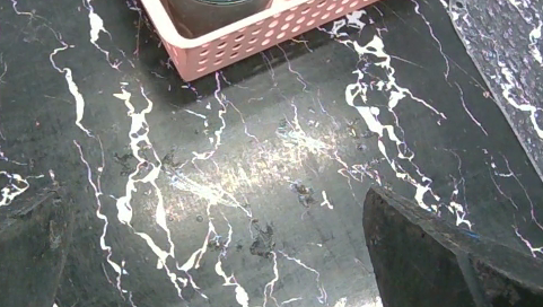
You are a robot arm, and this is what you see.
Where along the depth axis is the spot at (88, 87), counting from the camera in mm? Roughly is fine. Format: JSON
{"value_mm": 391}

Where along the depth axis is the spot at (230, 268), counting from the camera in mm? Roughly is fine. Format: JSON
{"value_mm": 375}

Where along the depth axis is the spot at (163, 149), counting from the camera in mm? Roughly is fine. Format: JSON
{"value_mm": 389}

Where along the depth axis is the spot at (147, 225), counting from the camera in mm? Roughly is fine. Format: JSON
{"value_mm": 371}

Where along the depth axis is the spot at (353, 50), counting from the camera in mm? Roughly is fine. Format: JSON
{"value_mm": 445}

